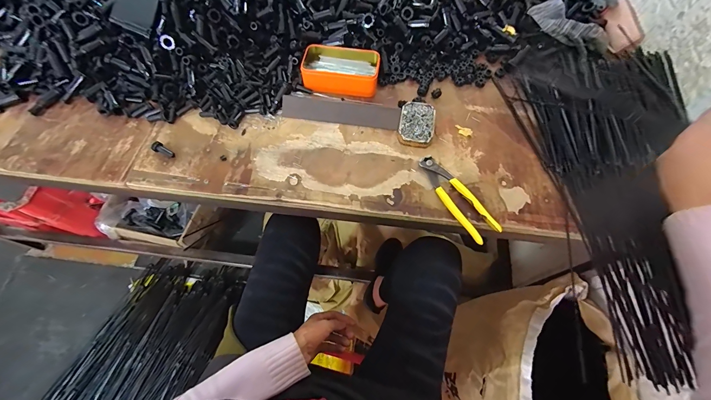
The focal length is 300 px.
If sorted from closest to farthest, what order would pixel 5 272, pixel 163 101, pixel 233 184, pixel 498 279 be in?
pixel 233 184 → pixel 163 101 → pixel 498 279 → pixel 5 272

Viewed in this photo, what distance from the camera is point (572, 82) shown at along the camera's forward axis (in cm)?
54.1

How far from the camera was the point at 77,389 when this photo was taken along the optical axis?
94.1cm

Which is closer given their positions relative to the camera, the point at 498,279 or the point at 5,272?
the point at 498,279

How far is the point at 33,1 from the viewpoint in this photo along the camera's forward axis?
61.8cm

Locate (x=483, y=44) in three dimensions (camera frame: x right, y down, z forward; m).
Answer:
(0.264, -0.321, 0.627)

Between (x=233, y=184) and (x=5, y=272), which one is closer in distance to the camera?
(x=233, y=184)

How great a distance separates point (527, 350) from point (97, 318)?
4.448 feet

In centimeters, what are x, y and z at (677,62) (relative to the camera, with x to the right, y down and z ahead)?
(54.6, -23.3, 51.3)

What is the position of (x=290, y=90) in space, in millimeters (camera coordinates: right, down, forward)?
(-125, -211, 582)

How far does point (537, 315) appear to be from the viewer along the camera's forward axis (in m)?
0.576

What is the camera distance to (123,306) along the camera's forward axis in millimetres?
1074

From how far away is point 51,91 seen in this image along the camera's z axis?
0.570 metres

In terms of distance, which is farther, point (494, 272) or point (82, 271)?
point (82, 271)

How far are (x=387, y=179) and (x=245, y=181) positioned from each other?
23.9cm

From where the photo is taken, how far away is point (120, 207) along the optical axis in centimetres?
102.8

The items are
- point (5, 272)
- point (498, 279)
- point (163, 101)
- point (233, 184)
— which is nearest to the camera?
point (233, 184)

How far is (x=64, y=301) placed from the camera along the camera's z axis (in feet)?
3.592

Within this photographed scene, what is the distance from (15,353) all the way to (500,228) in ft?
5.080

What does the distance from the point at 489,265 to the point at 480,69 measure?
2.126 ft

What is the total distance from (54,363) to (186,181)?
1.053 meters

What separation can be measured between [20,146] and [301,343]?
593 mm

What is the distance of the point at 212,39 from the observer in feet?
2.028
